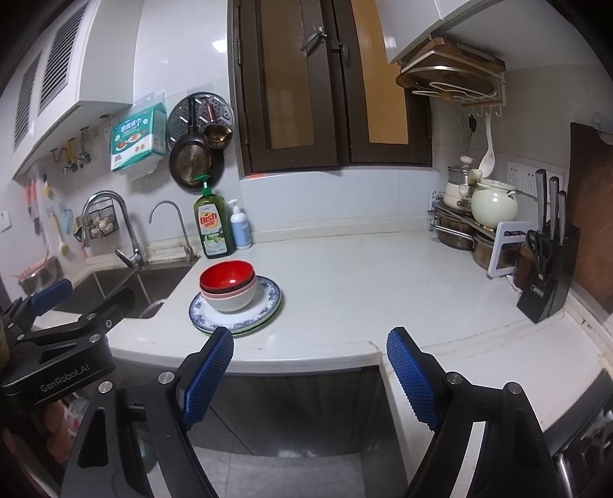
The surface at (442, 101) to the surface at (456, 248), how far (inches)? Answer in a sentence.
The Euclidean distance from the surface at (442, 101) to the surface at (456, 248) measures 21.0 in.
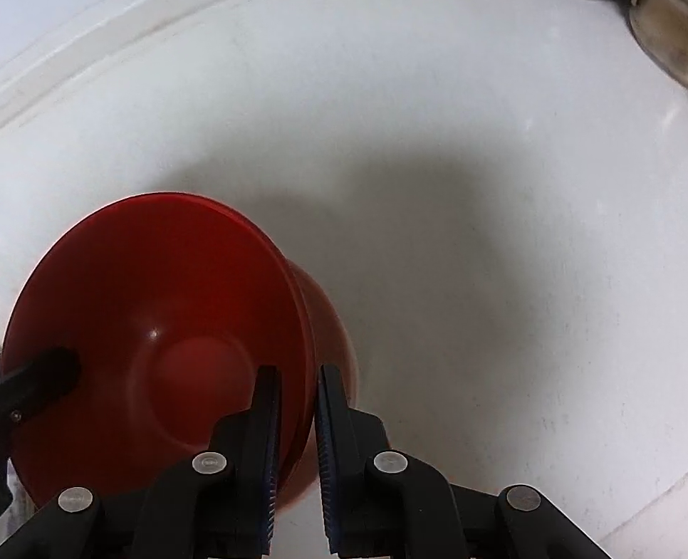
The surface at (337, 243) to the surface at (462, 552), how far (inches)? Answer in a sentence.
The Euclidean distance from the surface at (337, 243) to the surface at (462, 552) measures 8.2 in.
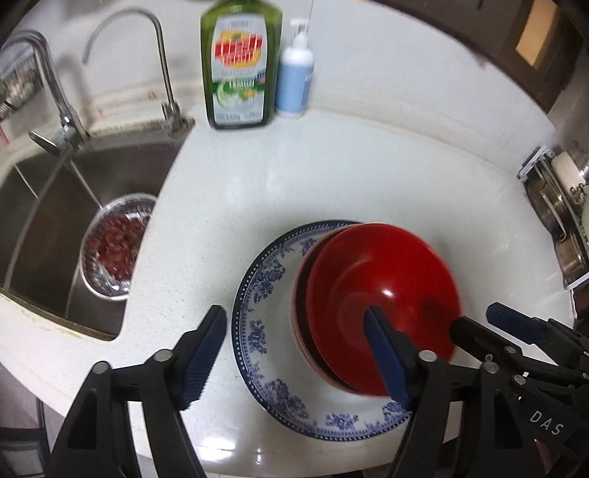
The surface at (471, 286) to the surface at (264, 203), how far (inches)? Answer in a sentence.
The Euclidean distance from the surface at (471, 286) to the surface at (264, 203) measures 11.4 in.
